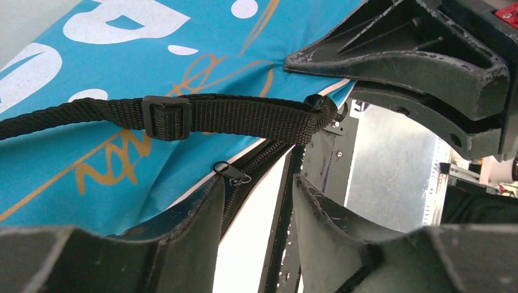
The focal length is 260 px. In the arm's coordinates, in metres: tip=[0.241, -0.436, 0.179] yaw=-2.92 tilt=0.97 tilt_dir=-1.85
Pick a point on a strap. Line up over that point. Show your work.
Strap: at (275, 119)
Spot straight below the gripper: (170, 155)
Offset right in the image ≈ -0.005 m, ignoring height (the point only appears right of the landing spot because of the viewpoint)
Offset up in the image ≈ 0.033 m
Image right, in the arm's axes = (cos(yaw), sin(yaw)) = (cos(-2.92), sin(-2.92)) = (-0.976, -0.220)
Image up, in the arm's axes = (-sin(yaw), cos(yaw)) = (0.220, -0.976)
Move = offset right × image right + offset up × image up = -0.005 × (-0.976, -0.220) + 0.033 × (0.220, -0.976) = (0.012, -0.031) m
Goal = tip + move = (0.241, -0.436) + (0.012, -0.031) = (0.253, -0.467) m
Distance to move = √(0.012² + (-0.031)²) = 0.033 m
Lined up to begin with (within 0.02 m)? 0.033 ≥ 0.02, so no
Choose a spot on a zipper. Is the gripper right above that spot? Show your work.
Zipper: at (222, 167)
Spot straight below the gripper: (170, 155)
Offset right in the image ≈ -0.018 m, ignoring height (the point only appears right of the landing spot because of the viewpoint)
Offset up in the image ≈ 0.007 m, ignoring height (the point only appears below the landing spot because of the viewpoint)
Image right, in the arm's axes = (cos(yaw), sin(yaw)) = (cos(-2.92), sin(-2.92)) = (-0.976, -0.220)
Image up, in the arm's axes = (-sin(yaw), cos(yaw)) = (0.220, -0.976)
Move = offset right × image right + offset up × image up = -0.018 × (-0.976, -0.220) + 0.007 × (0.220, -0.976) = (0.019, -0.003) m
Goal = tip + move = (0.241, -0.436) + (0.019, -0.003) = (0.260, -0.439) m
Distance to move = √(0.019² + (-0.003)²) = 0.019 m
Lined up (within 0.02 m)? 0.019 < 0.02, so yes
